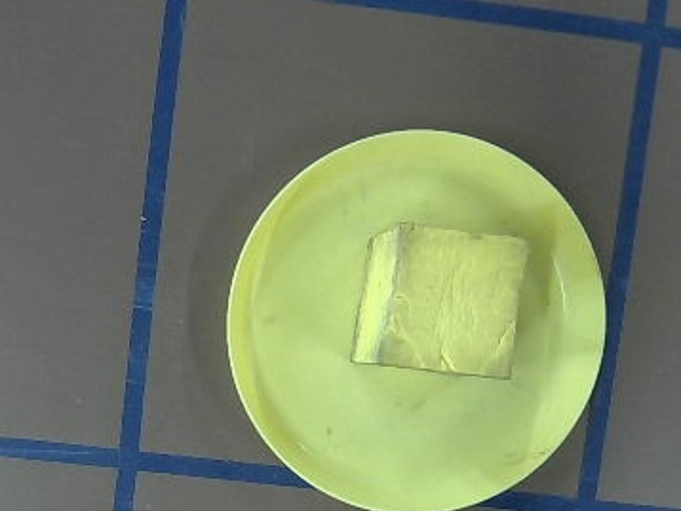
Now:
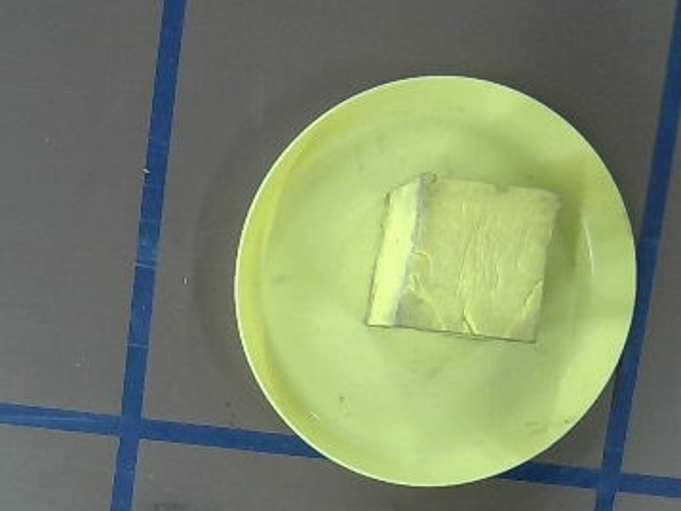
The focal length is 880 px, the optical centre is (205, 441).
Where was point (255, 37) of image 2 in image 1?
[245, 93]
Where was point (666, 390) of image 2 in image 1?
[637, 422]
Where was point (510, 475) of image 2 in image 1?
[491, 504]
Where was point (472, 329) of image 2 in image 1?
[450, 367]
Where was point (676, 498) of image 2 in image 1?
out of view
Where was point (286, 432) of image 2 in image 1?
[276, 463]
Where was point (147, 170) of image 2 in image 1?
[144, 217]
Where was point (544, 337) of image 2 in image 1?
[520, 373]
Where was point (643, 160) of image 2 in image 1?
[611, 206]
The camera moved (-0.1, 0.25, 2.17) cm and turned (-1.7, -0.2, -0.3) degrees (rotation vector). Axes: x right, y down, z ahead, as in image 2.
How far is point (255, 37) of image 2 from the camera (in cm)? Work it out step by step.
Same point in image 1: (245, 93)
Lens distortion: small
With the camera's turn undone = (245, 93) rotated by (1.7, 0.2, 0.3) degrees = (251, 63)
Disparity in y = 63 − 37 = 26 px
Pixels from centre = 63 − 441 = -378 px
Depth = (focal length × move down − pixels from centre × move ahead) ÷ disparity = (880 × 0.25 − (-378) × 2.17) ÷ 26 = (220 − (-820.26)) ÷ 26 = 1040.26 ÷ 26 = 40.0 cm
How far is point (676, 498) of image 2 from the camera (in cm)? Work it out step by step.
Same point in image 1: out of view, so can't triangulate
Depth ≈ 43.6 cm
